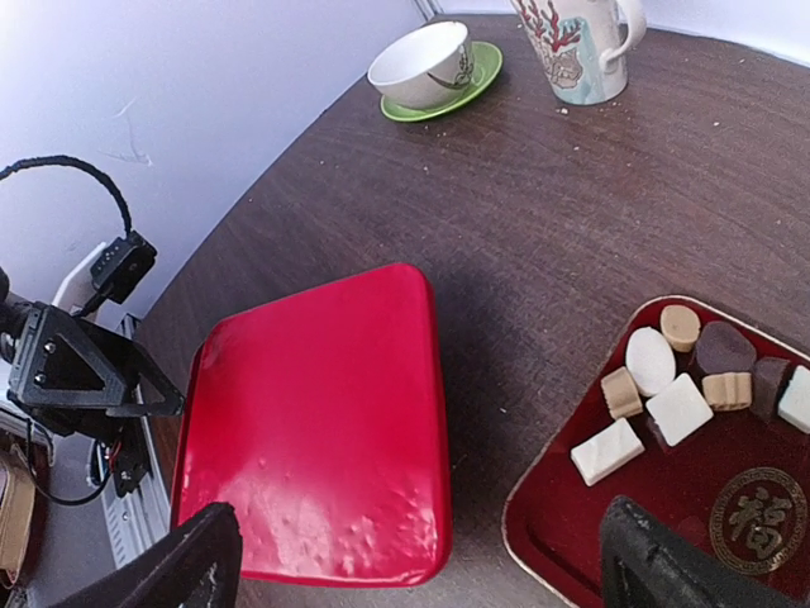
**Question:** Which way must you shift to be aligned with the chocolate at (772,373): left or right?
**Answer:** right

**Question:** fingertips to the red lid at (317,427) under 7 cm? Answer yes or no.
**Answer:** no

**Question:** How far must the jaws travel forward to reach the level of the red tray at (552,512)? Roughly is fine.
**Answer:** 8 cm

**Question:** From the fingertips, how far forward (along the gripper axis) is the chocolate at (772,373)? Roughly is fine.
**Answer:** 7 cm

